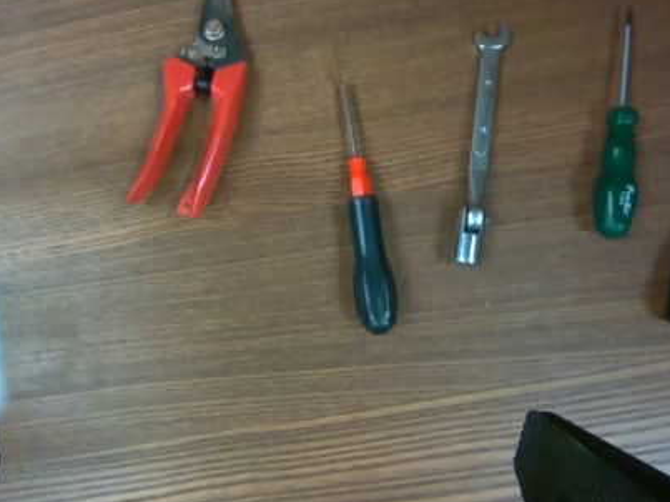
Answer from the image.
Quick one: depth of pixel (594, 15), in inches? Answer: 13.5 in
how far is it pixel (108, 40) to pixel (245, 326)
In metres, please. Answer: 0.203 m
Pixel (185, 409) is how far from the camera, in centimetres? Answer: 30.5 cm
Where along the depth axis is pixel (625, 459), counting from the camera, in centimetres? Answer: 8.1 cm
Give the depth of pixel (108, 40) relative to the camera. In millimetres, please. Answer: 327 mm
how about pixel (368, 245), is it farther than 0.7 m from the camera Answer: No
